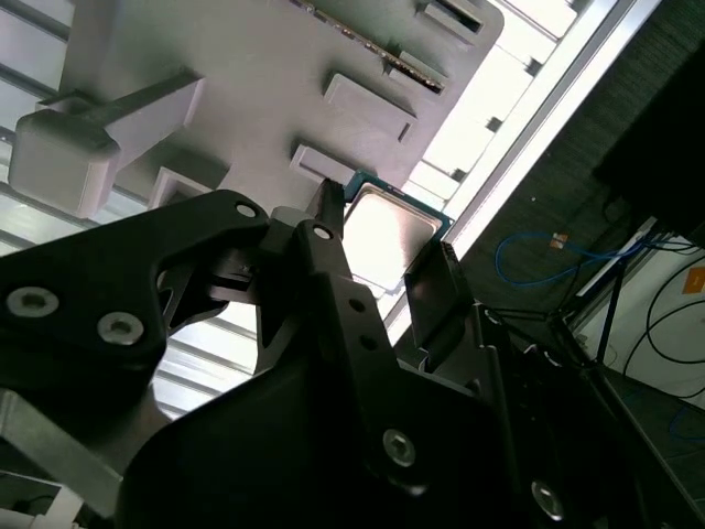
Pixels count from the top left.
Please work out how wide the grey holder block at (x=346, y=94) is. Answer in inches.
0.7 inches.
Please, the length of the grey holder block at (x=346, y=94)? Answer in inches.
2.2 inches.
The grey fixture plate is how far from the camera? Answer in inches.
10.1 inches.
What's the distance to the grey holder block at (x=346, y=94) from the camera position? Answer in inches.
10.1 inches.
